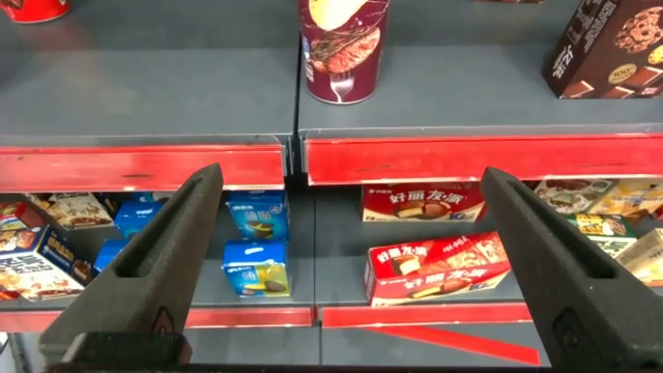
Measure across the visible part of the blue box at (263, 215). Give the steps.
Physical size ≈ 9.6 cm
Edge pixels: (232, 215), (287, 215)
Size in the image = 287 - 232 = 55 px
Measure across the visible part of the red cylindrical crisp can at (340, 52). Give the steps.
Physical size ≈ 6.2 cm
Edge pixels: (304, 52), (380, 52)
Size in the image = 380 - 304 = 76 px
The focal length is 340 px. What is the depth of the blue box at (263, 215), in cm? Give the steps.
Depth = focal length × physical size / size in the image = 340 × 9.6 / 55 = 59.3 cm
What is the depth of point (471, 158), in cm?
27.9
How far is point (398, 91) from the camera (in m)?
0.308
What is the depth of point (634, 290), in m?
0.072
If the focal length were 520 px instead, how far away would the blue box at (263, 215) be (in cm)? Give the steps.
Depth = focal length × physical size / size in the image = 520 × 9.6 / 55 = 90.8 cm
